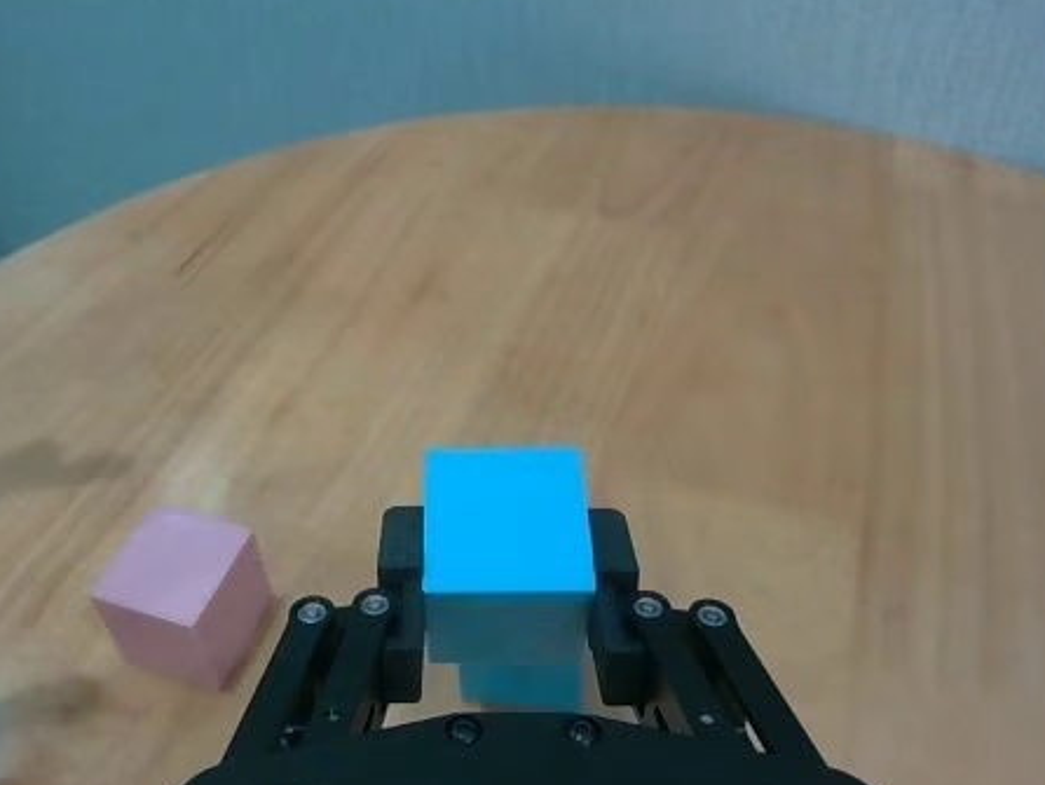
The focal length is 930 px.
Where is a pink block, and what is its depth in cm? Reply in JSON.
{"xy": [186, 589], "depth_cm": 22.5}
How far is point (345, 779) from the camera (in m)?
0.107
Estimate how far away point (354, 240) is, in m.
0.393
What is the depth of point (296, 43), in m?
0.652
